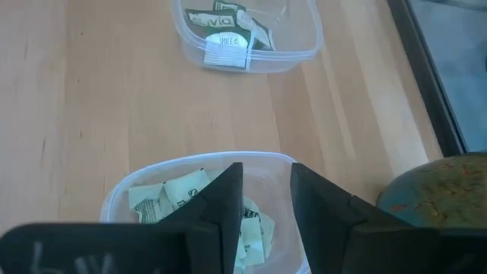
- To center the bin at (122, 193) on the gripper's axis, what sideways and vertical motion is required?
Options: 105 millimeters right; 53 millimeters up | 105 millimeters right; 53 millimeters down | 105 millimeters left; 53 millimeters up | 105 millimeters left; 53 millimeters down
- 105 millimeters left; 53 millimeters down
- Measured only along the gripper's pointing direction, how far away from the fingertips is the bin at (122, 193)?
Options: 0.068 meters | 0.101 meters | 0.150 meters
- 0.068 meters
